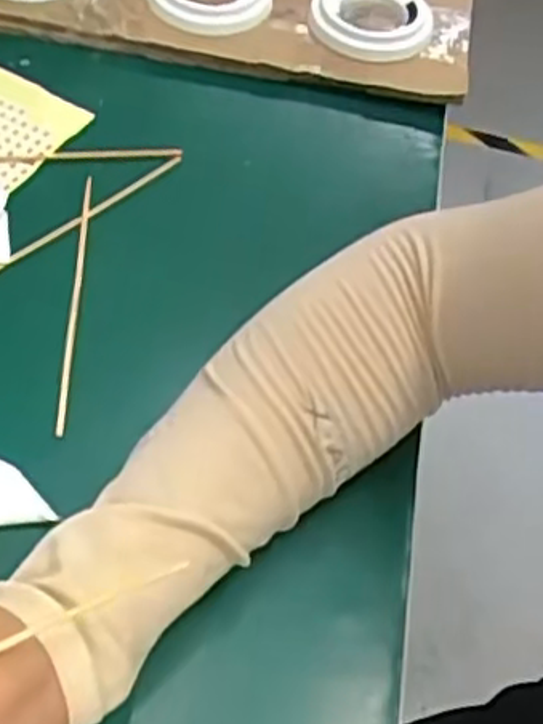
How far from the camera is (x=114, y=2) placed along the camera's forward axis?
0.541m

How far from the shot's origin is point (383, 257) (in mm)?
366

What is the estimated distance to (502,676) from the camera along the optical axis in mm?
1219

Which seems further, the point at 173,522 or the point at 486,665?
the point at 486,665

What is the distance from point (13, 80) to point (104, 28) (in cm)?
6.3

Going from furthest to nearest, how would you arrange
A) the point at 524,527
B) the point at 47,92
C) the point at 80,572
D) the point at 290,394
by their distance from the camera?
the point at 524,527, the point at 47,92, the point at 290,394, the point at 80,572

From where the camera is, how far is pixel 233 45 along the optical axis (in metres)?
0.539

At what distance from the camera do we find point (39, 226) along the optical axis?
45.0 centimetres

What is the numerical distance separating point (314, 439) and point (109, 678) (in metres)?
0.108

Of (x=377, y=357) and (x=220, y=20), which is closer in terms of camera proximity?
(x=377, y=357)

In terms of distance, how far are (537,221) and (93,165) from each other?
0.748ft

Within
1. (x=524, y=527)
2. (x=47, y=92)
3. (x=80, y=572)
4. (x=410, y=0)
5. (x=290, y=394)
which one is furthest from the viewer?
(x=524, y=527)

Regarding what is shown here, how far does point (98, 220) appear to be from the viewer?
46.3cm

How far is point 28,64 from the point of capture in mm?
524

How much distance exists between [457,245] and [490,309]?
0.088 feet

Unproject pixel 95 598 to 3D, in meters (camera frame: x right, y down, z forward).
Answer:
(-0.053, 0.070, 0.286)

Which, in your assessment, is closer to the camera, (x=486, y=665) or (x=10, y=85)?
(x=10, y=85)

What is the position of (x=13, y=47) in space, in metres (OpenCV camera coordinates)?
(-0.148, -0.181, 0.533)

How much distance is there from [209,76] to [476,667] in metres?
0.910

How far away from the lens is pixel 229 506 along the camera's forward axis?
324mm

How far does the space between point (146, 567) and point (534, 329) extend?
165 mm

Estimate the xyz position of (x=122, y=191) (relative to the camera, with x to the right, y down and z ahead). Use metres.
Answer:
(-0.075, -0.086, 0.476)

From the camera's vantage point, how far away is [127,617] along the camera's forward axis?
11.43 inches
